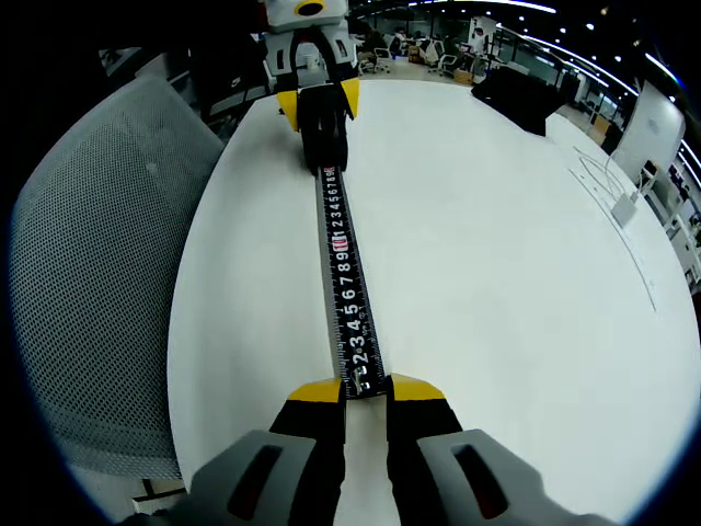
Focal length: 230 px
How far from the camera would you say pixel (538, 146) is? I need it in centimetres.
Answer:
Pixel (538, 146) has a depth from the camera of 29.4 cm.
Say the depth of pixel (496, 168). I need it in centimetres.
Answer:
The camera is separated from pixel (496, 168) by 23.7 cm.
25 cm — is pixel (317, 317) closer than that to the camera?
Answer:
yes
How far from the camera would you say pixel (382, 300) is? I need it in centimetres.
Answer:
The estimated depth of pixel (382, 300) from the camera is 15.2 cm.
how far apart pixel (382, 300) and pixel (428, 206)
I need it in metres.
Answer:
The actual distance between pixel (382, 300) and pixel (428, 206) is close to 0.101 m.
